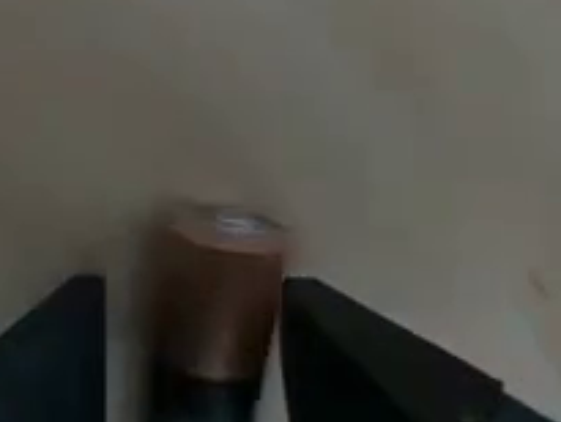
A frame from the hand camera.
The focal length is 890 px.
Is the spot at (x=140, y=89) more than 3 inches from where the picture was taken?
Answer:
Yes
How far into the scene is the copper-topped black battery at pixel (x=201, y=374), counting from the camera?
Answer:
Approx. 10.6 centimetres
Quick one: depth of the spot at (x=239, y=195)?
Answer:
Approx. 10.9 centimetres
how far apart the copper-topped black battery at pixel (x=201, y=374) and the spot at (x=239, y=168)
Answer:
Approx. 2.5 centimetres
